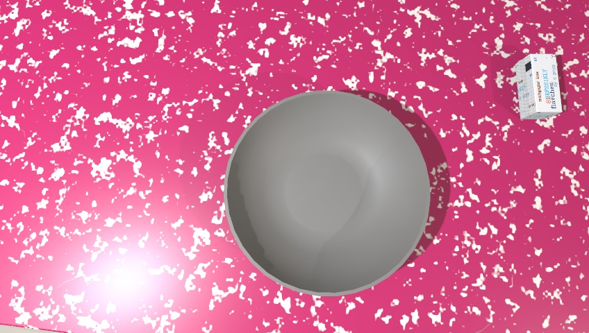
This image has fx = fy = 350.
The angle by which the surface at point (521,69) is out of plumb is 0 degrees.
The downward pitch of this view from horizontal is 81 degrees.
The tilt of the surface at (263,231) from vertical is 49 degrees.
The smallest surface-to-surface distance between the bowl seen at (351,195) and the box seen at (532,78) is 0.13 metres.
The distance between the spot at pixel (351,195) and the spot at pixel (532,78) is 0.21 metres.
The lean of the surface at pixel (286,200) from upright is 89 degrees.
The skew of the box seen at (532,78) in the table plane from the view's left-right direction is 90 degrees.
